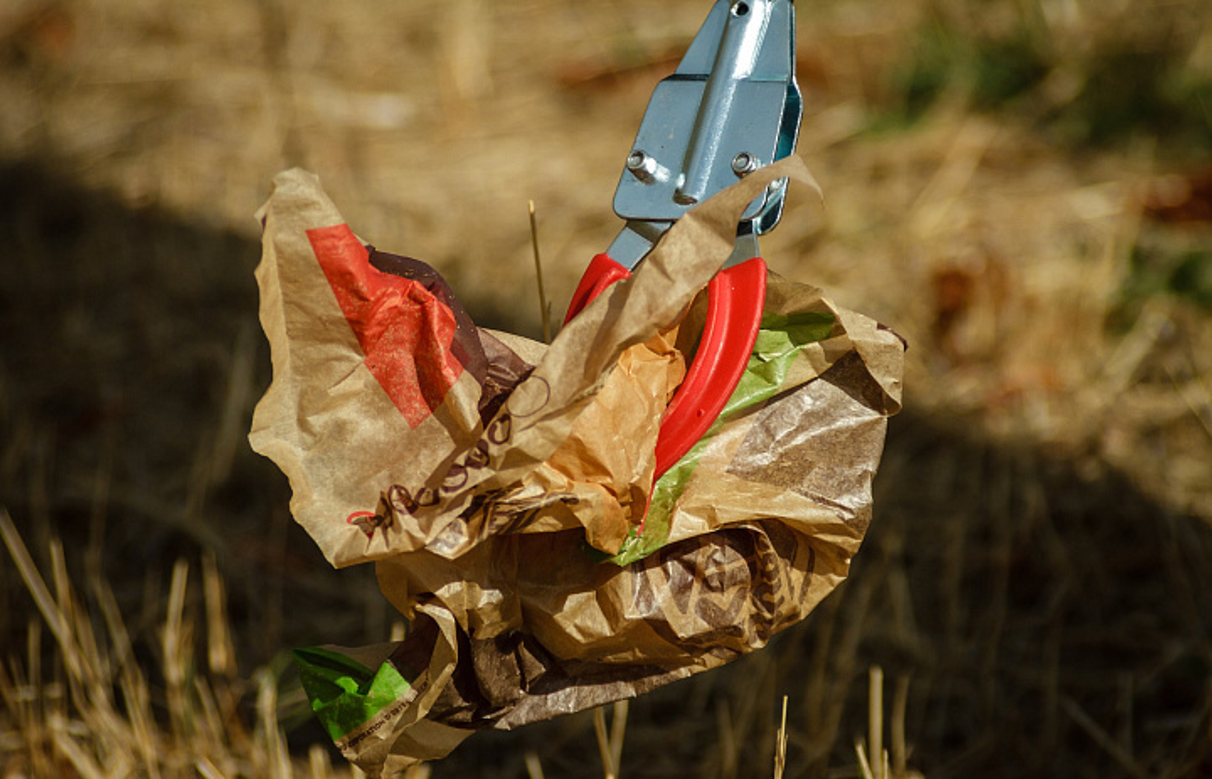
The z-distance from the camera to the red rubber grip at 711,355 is 428 mm.
